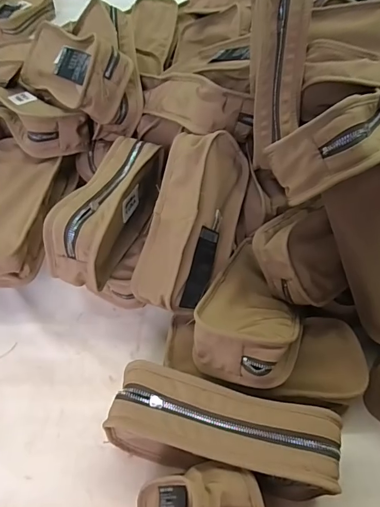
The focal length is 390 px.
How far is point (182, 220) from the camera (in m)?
0.400
